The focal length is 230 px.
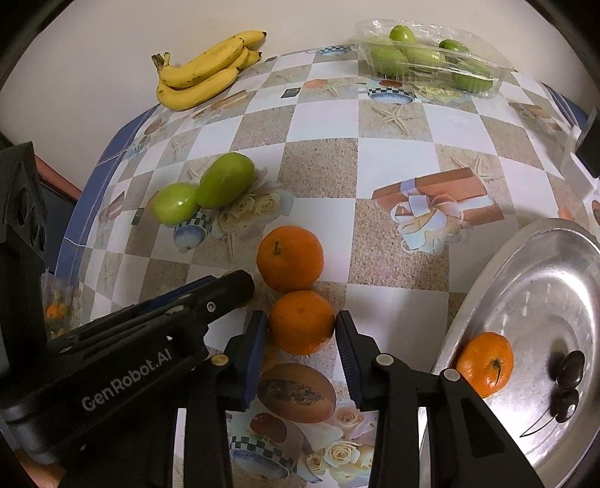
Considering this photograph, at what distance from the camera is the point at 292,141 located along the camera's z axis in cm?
19.0

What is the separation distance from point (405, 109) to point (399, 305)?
177 mm

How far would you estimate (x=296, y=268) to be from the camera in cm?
12.2

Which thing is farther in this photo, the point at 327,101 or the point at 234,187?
the point at 327,101

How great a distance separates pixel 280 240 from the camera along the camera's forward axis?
0.12 m

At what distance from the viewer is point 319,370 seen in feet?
0.42

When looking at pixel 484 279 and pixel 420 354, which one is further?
pixel 420 354

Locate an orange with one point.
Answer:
(485, 363)

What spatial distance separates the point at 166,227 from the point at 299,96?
0.20 metres

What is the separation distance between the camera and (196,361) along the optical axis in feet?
0.23

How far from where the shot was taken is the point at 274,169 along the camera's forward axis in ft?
0.61

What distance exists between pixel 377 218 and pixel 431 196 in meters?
0.04

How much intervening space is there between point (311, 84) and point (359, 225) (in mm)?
198

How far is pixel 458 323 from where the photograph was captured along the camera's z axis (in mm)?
85

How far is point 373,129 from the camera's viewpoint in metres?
0.17

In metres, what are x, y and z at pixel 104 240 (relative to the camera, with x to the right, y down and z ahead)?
(-0.293, -0.027, 0.255)

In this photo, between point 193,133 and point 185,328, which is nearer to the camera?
point 185,328

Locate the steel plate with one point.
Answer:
(525,285)

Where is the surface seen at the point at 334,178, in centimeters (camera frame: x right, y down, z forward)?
(2.7, -6.0, 16.5)
